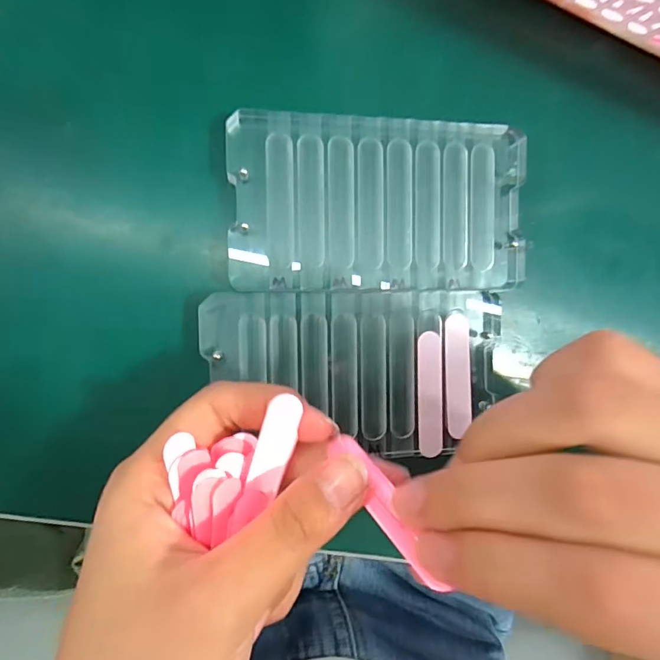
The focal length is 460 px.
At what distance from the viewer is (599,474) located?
9.5 cm

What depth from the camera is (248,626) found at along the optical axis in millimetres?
119

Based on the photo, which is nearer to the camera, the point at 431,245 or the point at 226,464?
the point at 226,464

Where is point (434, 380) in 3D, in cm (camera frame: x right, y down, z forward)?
(4.3, 2.1, 19.0)

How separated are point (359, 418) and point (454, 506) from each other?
0.259ft

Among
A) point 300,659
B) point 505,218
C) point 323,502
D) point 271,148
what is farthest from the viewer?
point 300,659

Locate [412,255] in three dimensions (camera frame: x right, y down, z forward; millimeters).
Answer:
(34, -30, 188)

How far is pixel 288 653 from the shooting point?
278 millimetres

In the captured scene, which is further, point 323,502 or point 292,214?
point 292,214

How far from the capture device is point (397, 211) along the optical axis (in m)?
0.185

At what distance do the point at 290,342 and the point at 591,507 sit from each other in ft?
0.376

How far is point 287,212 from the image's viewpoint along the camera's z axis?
0.584 feet

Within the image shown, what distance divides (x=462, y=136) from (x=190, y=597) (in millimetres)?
186

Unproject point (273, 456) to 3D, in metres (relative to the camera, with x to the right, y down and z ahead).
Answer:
(-0.017, 0.038, 0.139)

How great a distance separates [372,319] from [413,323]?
17 millimetres

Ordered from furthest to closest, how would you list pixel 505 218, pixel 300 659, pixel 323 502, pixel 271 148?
pixel 300 659
pixel 505 218
pixel 271 148
pixel 323 502

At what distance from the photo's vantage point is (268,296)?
0.178m

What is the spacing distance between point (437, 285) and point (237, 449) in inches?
4.01

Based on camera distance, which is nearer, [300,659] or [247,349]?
[247,349]

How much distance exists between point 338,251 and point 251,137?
57mm

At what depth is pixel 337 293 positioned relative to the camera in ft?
0.598

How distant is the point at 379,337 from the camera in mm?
186

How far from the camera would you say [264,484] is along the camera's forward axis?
0.468 ft
